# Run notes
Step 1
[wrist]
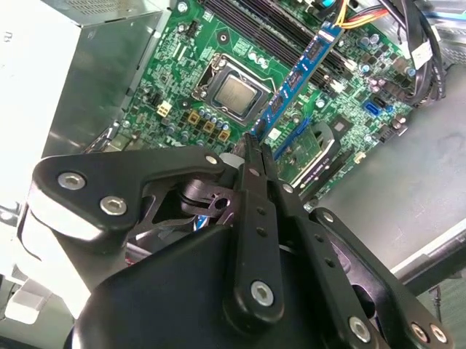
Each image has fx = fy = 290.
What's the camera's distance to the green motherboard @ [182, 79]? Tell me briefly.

The green motherboard @ [182, 79] sits 28.6 centimeters from the camera.

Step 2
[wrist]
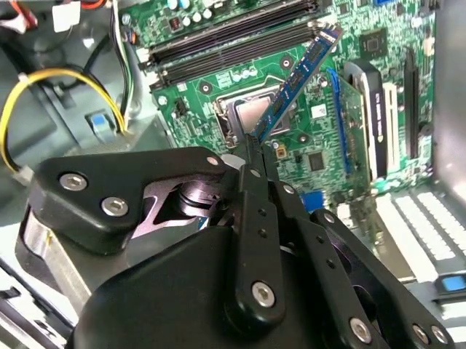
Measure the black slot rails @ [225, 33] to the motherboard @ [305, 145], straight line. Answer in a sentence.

As the crow flies, the black slot rails @ [225, 33] to the motherboard @ [305, 145] is 12.9 centimeters.

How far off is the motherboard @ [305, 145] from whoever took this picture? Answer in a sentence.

The distance from the camera to the motherboard @ [305, 145] is 29.0 centimeters.

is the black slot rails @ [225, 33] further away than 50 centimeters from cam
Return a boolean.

False

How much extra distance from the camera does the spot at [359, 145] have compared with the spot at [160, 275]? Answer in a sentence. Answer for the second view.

Along the optical axis, the spot at [359, 145] is offset behind the spot at [160, 275] by 15.4 centimeters.

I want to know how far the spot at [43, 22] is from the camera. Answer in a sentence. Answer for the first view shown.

The range from the camera to the spot at [43, 22] is 13.4 centimeters.

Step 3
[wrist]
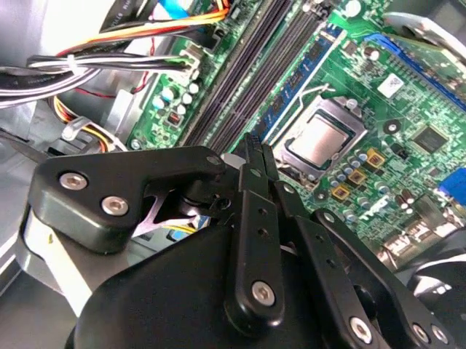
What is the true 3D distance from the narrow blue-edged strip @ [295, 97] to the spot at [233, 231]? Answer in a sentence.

Measured point to point, the narrow blue-edged strip @ [295, 97] and the spot at [233, 231] are 13.5 centimeters apart.

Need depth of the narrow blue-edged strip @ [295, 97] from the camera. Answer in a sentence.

The distance from the camera to the narrow blue-edged strip @ [295, 97] is 19.6 centimeters.

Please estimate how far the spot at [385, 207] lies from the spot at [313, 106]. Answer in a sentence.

The spot at [385, 207] and the spot at [313, 106] sit about 11.5 centimeters from each other.

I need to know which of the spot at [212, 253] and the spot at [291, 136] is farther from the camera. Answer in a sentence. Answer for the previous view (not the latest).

Comparing the spot at [291, 136] and the spot at [212, 253], the more distant object is the spot at [291, 136].

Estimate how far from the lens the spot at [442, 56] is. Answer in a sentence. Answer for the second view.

Looking through the camera, the spot at [442, 56] is about 23.4 centimeters away.

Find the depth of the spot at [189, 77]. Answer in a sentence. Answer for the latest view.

Seen from the camera, the spot at [189, 77] lies at a depth of 17.4 centimeters.

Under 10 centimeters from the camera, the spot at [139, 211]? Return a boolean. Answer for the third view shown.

True

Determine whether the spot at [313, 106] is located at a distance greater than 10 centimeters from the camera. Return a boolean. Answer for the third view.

True

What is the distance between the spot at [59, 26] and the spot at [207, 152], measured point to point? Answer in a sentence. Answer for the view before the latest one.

The 3D distance between the spot at [59, 26] and the spot at [207, 152] comes to 13.2 centimeters.

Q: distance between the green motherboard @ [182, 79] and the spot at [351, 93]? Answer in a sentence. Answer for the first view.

The distance of the green motherboard @ [182, 79] from the spot at [351, 93] is about 16.7 centimeters.

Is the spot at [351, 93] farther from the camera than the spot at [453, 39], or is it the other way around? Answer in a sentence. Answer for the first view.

Seen from the camera, of the spot at [351, 93] and the spot at [453, 39] the further one is the spot at [351, 93].

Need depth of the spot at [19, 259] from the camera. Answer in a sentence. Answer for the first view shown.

From the lens, the spot at [19, 259] is about 8.6 centimeters away.

